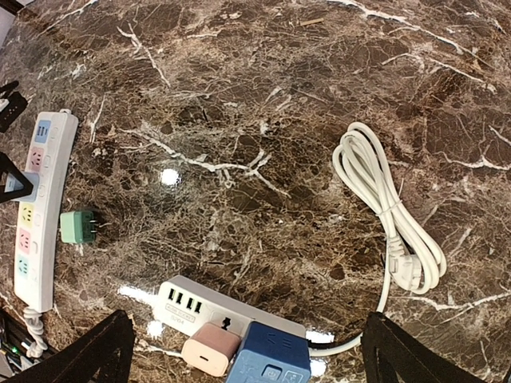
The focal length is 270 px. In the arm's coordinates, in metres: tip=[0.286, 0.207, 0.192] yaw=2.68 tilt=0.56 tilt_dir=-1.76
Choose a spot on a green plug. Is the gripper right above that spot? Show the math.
Green plug: pixel (77, 223)
Spot straight below the gripper: (280, 259)
Error right in the image ≈ -0.246 m
Error up in the image ≈ 0.034 m
Image right, in the arm's axes = (cos(yaw), sin(yaw)) = (cos(2.68), sin(2.68)) = (-0.895, 0.445)
Image up, in the arm's axes = (-sin(yaw), cos(yaw)) = (-0.445, -0.895)
Move = error right * image right + error up * image up = -0.246 * (-0.895, 0.445) + 0.034 * (-0.445, -0.895) = (0.205, -0.140) m
Target = tip + move = (0.286, 0.207) + (0.205, -0.140) = (0.491, 0.067) m
Length of the move = sqrt(0.205^2 + (-0.140)^2) = 0.248 m
Lined up (within 0.02 m)? 0.248 >= 0.02, so no
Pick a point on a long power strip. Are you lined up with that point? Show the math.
Long power strip: pixel (56, 128)
Spot straight below the gripper: (280, 259)
Error right in the image ≈ -0.301 m
Error up in the image ≈ 0.164 m
Image right, in the arm's axes = (cos(yaw), sin(yaw)) = (cos(2.68), sin(2.68)) = (-0.895, 0.445)
Image up, in the arm's axes = (-sin(yaw), cos(yaw)) = (-0.445, -0.895)
Move = error right * image right + error up * image up = -0.301 * (-0.895, 0.445) + 0.164 * (-0.445, -0.895) = (0.196, -0.281) m
Target = tip + move = (0.286, 0.207) + (0.196, -0.281) = (0.482, -0.074) m
Length of the move = sqrt(0.196^2 + (-0.281)^2) = 0.343 m
Lined up (within 0.02 m)? 0.343 >= 0.02, so no
